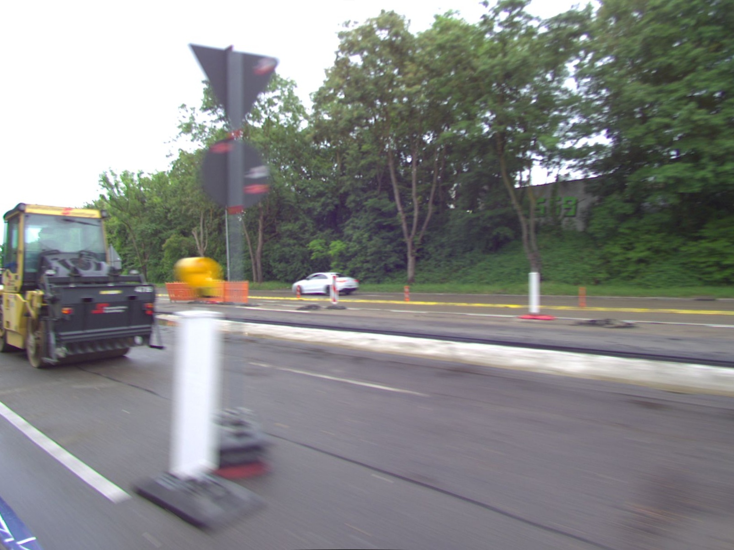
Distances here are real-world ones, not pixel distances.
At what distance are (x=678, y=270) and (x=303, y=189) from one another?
24640 mm

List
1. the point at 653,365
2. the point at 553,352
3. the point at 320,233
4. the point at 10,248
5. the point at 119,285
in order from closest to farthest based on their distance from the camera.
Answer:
the point at 653,365
the point at 119,285
the point at 553,352
the point at 10,248
the point at 320,233

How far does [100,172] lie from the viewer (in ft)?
170

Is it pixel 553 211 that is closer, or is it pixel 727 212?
pixel 727 212

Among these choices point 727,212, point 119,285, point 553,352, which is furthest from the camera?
point 727,212

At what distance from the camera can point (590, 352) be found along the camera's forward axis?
26.2 ft

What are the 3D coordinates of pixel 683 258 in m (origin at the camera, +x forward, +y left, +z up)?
(20.53, -13.84, 0.72)

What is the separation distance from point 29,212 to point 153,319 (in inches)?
129

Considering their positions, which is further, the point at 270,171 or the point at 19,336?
the point at 19,336

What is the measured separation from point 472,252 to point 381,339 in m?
20.9

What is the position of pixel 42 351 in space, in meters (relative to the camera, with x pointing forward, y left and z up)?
(7.76, 5.63, -1.29)

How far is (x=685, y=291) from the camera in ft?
63.5

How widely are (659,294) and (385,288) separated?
14665 millimetres

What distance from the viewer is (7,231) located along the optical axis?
892 centimetres

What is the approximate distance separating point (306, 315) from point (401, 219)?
671 inches

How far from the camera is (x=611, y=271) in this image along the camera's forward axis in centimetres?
2219

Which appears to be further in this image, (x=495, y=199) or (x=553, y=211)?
(x=553, y=211)

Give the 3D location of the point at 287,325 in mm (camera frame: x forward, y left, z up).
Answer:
(13104, 2276, -1400)

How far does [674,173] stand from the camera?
1863 cm

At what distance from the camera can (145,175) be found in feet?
184

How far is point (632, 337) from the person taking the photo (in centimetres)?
922

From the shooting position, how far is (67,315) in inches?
274

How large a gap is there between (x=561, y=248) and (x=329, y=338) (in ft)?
61.2
